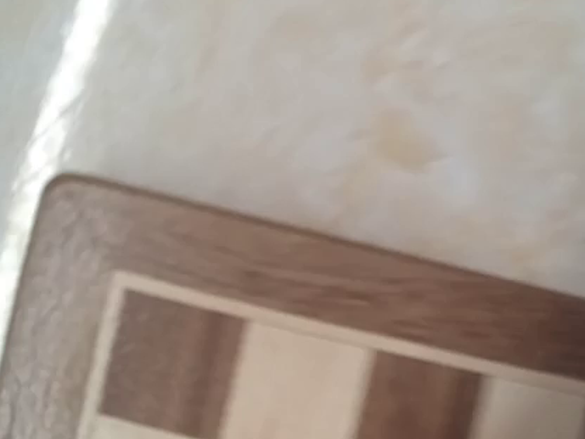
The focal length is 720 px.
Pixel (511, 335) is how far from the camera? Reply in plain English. That's 16.9 centimetres.
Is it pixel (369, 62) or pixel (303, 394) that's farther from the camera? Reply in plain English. That would be pixel (369, 62).
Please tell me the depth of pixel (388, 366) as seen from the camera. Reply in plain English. It's about 16.7 centimetres away.
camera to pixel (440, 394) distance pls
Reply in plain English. I'd say 16.7 centimetres.
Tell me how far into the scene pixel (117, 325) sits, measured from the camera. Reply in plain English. 16.5 centimetres from the camera.
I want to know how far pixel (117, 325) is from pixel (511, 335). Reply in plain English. Looks like 9.4 centimetres.
